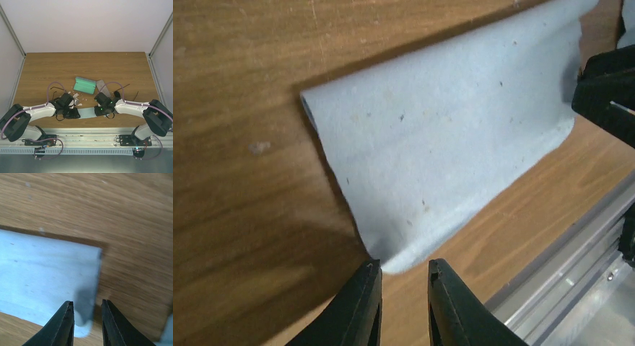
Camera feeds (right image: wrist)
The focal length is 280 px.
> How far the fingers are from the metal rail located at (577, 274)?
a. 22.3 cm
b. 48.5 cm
a
